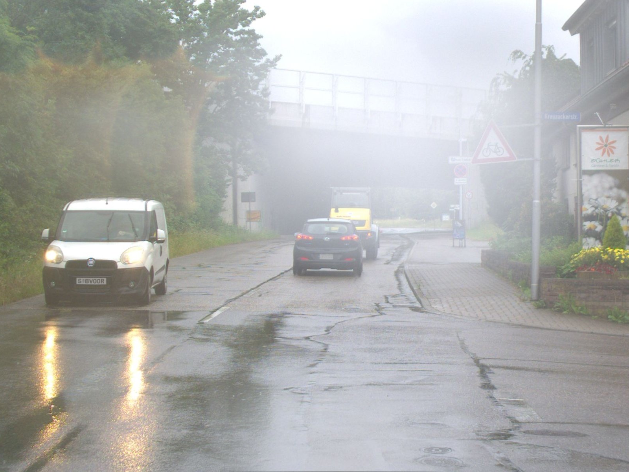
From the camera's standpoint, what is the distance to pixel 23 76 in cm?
2606

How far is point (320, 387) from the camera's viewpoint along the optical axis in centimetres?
1176

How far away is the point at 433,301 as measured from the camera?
23.4 meters

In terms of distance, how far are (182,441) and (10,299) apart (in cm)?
1368

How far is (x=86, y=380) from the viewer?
2151cm

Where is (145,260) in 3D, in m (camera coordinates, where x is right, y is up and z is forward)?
(-2.75, -0.39, 21.94)

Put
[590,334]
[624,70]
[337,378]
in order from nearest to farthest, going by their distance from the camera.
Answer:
[337,378] → [590,334] → [624,70]

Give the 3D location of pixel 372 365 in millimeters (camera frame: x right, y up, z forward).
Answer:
(586, -1291, 13553)

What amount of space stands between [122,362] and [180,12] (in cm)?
5757

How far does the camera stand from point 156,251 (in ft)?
72.9

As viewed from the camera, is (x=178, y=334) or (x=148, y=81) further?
(x=148, y=81)

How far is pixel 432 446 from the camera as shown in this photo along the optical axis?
29.6ft

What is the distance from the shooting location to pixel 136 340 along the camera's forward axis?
21663 millimetres

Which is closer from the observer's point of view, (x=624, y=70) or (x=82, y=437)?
(x=82, y=437)

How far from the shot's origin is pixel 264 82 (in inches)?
3063

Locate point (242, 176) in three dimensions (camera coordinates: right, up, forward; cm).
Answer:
(-397, 325, 7455)

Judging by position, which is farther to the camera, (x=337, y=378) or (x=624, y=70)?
(x=624, y=70)

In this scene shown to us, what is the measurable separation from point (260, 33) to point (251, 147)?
674cm

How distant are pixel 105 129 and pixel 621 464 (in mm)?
39795

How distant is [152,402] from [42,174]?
2138 cm

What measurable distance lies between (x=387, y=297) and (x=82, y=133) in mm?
18550

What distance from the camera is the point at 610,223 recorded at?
24118 mm

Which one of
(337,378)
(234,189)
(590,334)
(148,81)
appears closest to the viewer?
(337,378)
